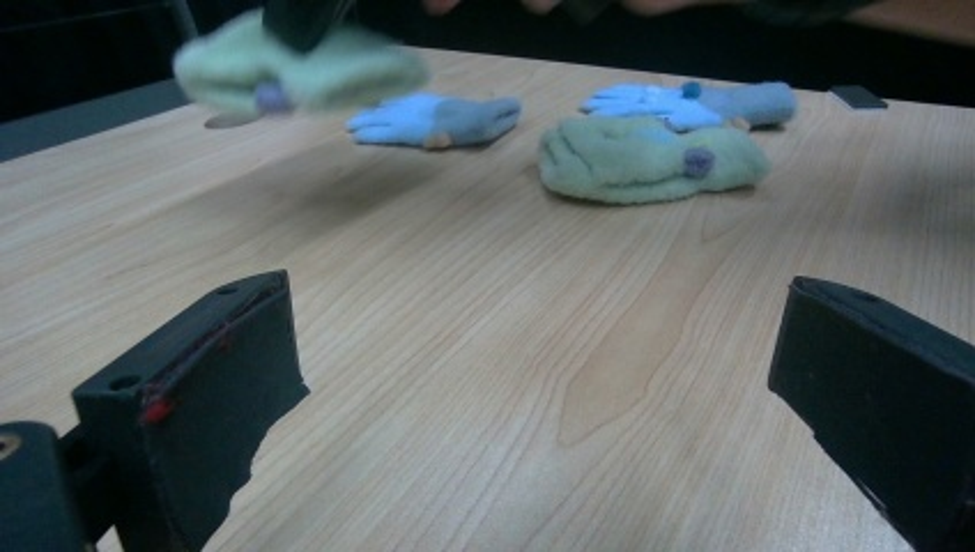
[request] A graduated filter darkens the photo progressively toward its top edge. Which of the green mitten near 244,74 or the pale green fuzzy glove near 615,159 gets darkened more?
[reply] The green mitten
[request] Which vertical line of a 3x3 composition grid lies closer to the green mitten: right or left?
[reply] Left
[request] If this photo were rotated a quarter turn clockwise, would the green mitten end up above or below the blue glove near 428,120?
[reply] Above
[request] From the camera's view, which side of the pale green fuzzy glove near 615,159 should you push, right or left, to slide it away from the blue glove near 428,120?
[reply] Left
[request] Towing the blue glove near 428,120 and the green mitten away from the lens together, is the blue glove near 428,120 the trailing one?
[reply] No
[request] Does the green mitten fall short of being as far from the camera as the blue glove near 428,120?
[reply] Yes
